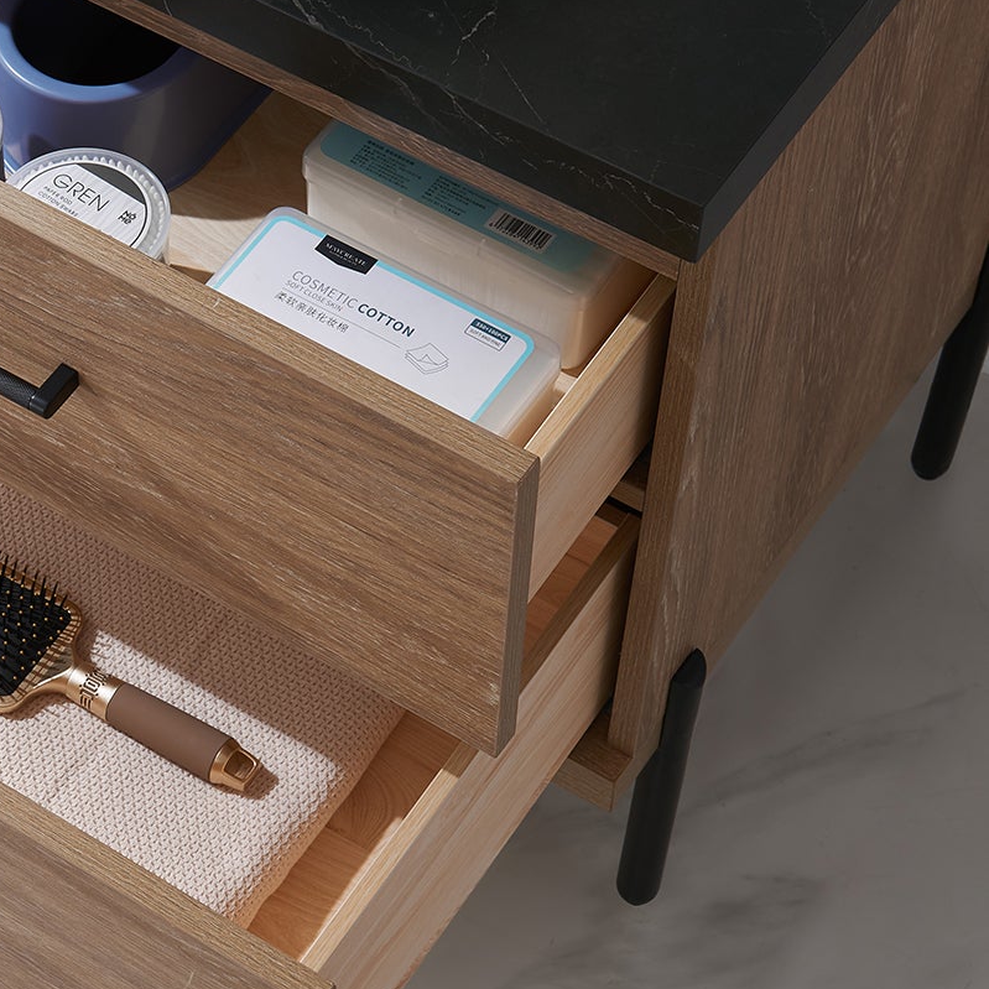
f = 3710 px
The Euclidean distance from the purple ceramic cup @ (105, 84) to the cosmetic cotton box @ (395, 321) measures 0.29 meters.
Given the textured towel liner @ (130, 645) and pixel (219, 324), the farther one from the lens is the textured towel liner @ (130, 645).
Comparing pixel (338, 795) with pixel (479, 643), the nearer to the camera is pixel (479, 643).
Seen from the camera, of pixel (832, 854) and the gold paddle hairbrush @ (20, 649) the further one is pixel (832, 854).
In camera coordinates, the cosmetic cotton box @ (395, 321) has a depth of 1.75 meters.
